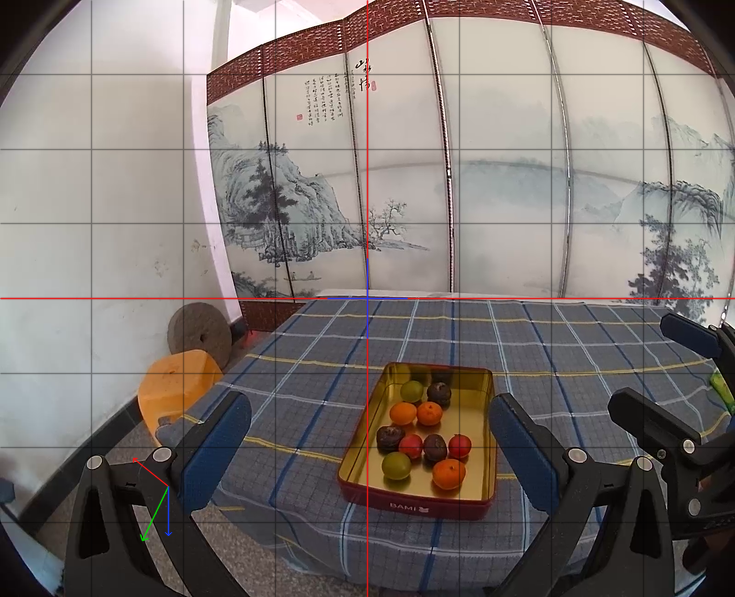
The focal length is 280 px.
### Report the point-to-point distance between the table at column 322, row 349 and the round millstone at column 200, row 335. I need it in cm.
132.5

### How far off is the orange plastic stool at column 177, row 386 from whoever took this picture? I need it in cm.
76.0

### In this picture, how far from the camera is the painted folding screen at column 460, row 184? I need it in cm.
97.5

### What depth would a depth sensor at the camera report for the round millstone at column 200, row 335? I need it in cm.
154.1

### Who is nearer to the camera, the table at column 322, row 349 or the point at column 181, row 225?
table at column 322, row 349

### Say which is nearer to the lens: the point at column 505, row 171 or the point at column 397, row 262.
point at column 505, row 171

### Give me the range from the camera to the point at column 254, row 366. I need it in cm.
56.8

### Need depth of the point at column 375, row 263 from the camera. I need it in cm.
141.6

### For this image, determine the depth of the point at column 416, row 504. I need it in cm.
24.4

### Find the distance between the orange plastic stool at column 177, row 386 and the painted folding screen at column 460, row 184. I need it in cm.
125.4

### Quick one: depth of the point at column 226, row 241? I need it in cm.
168.0

